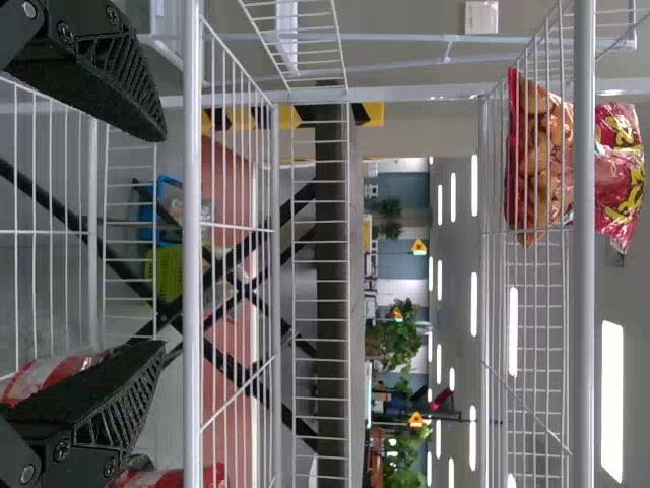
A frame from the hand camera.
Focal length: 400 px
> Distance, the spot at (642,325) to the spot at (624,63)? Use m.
1.54 m
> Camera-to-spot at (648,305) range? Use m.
2.13 m
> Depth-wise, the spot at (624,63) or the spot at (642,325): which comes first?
the spot at (624,63)
